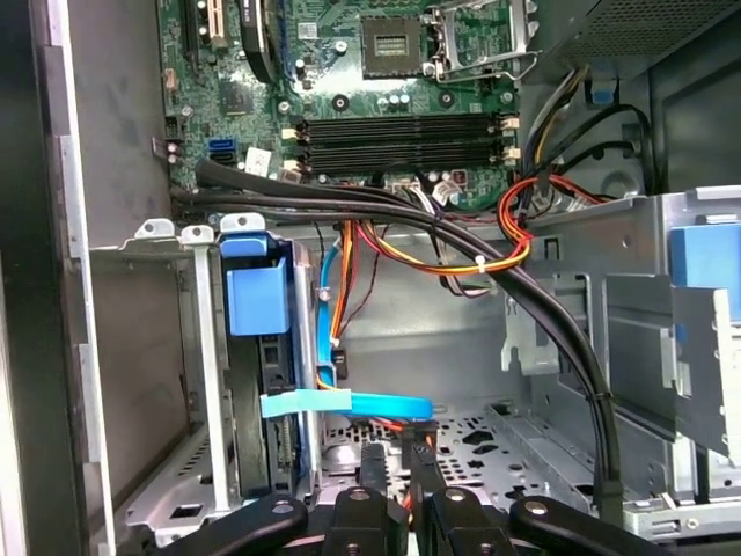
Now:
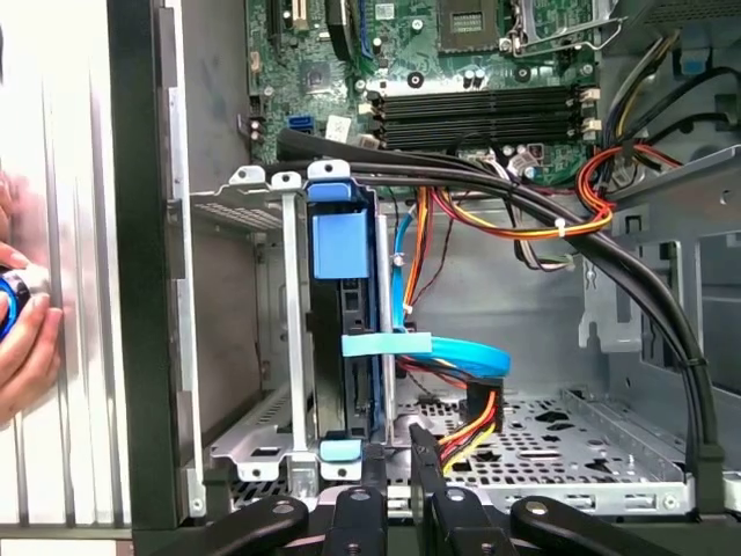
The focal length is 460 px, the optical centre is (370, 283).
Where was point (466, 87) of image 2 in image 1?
[390, 112]
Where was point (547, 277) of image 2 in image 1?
[471, 300]
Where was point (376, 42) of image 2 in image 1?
[299, 63]
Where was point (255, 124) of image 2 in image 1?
[172, 147]
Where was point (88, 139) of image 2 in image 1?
out of view
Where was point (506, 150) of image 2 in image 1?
[431, 175]
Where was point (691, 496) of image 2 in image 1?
hidden
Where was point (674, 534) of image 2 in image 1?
out of view
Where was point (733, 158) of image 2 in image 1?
[632, 208]
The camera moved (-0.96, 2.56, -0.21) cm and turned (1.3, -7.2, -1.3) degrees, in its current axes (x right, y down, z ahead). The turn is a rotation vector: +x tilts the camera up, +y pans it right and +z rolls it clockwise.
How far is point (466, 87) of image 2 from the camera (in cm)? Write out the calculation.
In image 1: (390, 112)
Lens distortion: small
Corrected for the turn = (390, 112) rotated by (-1.3, 7.2, 1.3) degrees = (452, 123)
Shift in y = 123 - 87 = 36 px
Pixels from centre = 123 - 283 = -160 px
Depth = (focal length * move down - pixels from centre * move ahead) / shift = (460 * 2.56 - (-160) * (-0.21)) / 36 = (1177.6 - 33.6) / 36 = 1144 / 36 = 31.8 cm
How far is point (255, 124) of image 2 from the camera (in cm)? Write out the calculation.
In image 1: (172, 147)
Lens distortion: small
Corrected for the turn = (172, 147) rotated by (-1.3, 7.2, 1.3) degrees = (241, 160)
Shift in y = 160 - 124 = 36 px
Pixels from centre = 160 - 283 = -123 px
Depth = (focal length * move down - pixels from centre * move ahead) / shift = (460 * 2.56 - (-123) * (-0.21)) / 36 = (1177.6 - 25.83) / 36 = 1151.77 / 36 = 32.0 cm
